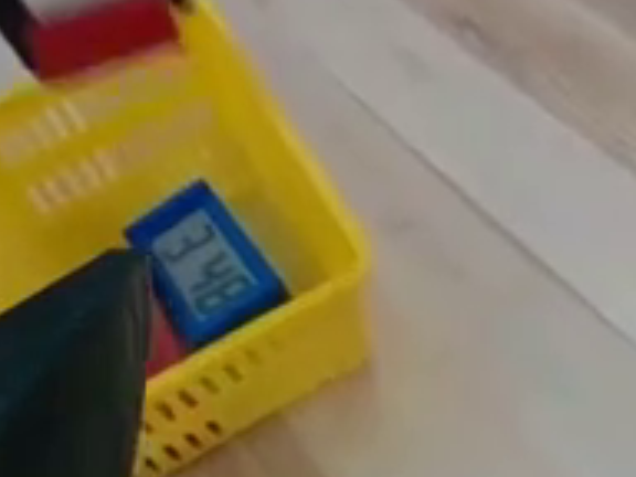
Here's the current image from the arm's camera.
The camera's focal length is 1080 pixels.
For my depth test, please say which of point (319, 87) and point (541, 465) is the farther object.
Point (319, 87).
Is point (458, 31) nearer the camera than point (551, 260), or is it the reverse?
Point (551, 260).
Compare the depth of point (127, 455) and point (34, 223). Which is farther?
Point (34, 223).
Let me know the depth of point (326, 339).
31.2 cm.
